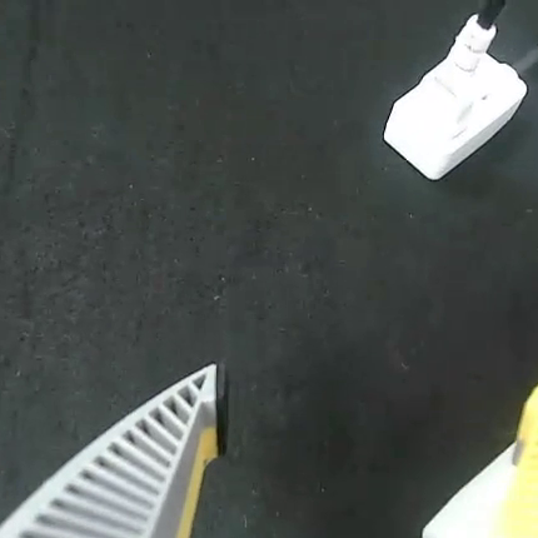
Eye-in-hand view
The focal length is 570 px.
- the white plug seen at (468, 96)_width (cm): 4.8
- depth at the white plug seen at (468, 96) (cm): 19.8
